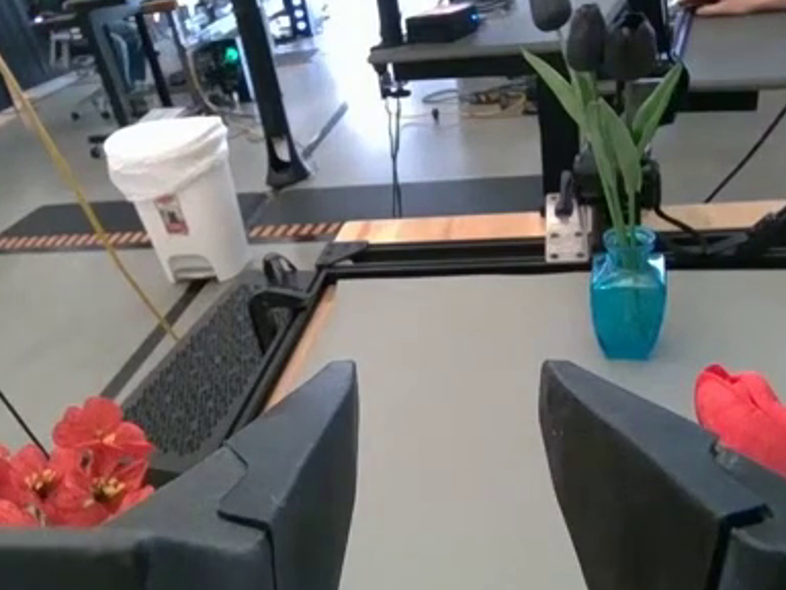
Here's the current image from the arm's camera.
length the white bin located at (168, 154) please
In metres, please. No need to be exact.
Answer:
0.61 m.
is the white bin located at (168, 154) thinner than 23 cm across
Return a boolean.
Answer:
False
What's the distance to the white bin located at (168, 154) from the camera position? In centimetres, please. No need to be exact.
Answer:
233 cm.
